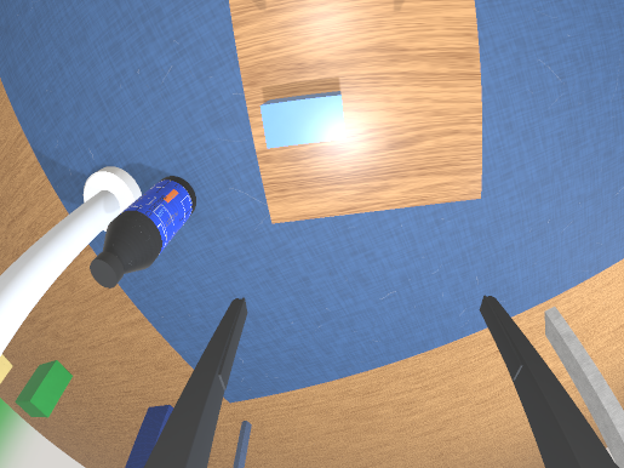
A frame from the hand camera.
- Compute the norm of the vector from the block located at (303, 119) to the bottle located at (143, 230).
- ~7.1 in
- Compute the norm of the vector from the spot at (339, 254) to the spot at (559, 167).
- ~12.3 in
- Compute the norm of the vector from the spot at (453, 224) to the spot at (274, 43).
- ~11.8 in
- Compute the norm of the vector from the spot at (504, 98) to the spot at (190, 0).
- ~14.4 in
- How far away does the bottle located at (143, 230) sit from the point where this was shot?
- ~11.5 in
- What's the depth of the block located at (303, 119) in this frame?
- ~11.9 in
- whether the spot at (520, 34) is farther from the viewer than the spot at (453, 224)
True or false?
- False
